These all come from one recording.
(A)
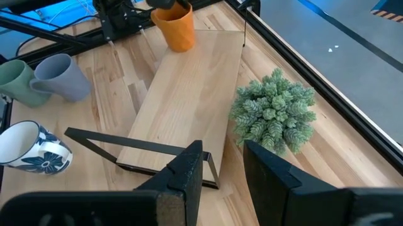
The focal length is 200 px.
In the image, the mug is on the left.
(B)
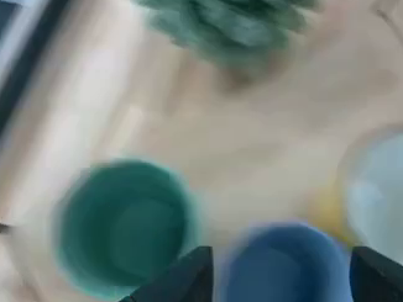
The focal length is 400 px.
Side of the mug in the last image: left.
